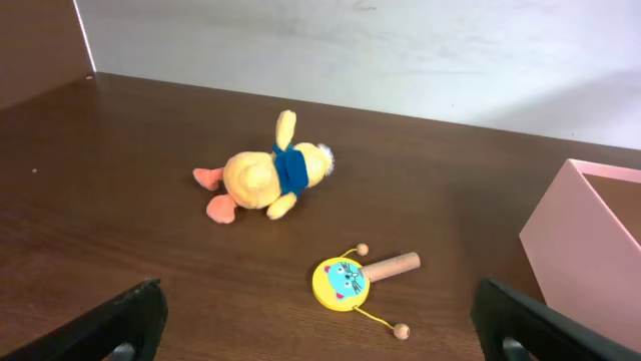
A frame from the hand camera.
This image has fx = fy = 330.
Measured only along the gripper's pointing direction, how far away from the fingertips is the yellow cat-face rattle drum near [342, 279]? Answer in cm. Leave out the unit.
14.6
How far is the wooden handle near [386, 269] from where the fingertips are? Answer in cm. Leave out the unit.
21.4
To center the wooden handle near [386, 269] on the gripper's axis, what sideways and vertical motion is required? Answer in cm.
5.9 to the right, 13.0 down
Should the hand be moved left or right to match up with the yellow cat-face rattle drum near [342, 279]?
right
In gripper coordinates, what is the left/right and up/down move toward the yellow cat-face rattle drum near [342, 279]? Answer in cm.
1.8 to the right, 12.8 down
